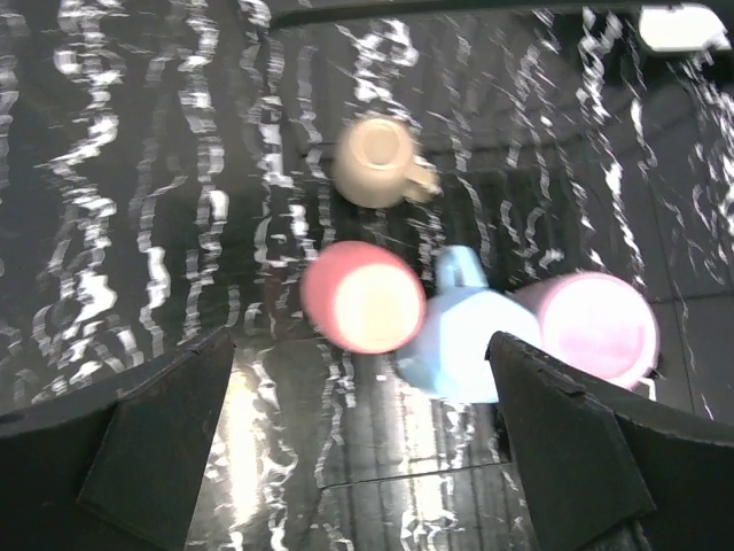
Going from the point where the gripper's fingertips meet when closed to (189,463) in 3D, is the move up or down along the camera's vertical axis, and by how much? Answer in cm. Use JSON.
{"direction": "down", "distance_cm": 2.7}

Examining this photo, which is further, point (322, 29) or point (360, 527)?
point (322, 29)

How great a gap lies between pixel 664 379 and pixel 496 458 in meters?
0.17

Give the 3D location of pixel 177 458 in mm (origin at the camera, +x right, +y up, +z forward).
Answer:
(-45, -42, 104)

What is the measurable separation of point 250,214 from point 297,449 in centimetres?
20.7

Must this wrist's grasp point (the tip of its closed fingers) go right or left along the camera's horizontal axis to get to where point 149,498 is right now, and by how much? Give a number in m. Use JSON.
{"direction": "left", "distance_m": 0.043}

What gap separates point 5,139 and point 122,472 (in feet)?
1.47

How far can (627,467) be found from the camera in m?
0.07

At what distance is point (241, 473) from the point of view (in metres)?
0.37

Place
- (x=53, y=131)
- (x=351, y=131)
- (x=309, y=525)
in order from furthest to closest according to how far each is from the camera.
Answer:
1. (x=53, y=131)
2. (x=309, y=525)
3. (x=351, y=131)

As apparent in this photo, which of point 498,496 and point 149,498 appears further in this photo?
point 498,496

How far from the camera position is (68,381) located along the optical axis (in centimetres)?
36.8

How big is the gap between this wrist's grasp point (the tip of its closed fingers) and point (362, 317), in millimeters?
105

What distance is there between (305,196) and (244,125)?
8.8 centimetres

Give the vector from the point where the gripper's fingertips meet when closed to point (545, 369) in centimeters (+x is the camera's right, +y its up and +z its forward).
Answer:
(4.5, -0.2, -4.2)

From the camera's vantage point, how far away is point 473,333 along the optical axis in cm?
26.1

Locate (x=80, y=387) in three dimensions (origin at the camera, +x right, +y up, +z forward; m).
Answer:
(-0.239, -0.090, 0.368)

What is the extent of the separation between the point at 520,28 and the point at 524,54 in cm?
2.9

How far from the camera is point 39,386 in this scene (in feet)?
1.20

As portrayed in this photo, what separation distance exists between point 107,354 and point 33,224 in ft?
0.43

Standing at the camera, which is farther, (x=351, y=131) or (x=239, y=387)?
(x=239, y=387)

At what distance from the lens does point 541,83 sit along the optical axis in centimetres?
43.2

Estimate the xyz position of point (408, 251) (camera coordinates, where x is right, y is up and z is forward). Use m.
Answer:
(0.036, 0.025, 0.401)

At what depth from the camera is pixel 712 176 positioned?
42.9 cm

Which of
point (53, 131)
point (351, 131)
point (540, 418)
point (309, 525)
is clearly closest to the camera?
point (540, 418)

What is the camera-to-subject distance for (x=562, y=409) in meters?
0.10

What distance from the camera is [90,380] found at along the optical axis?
0.37m
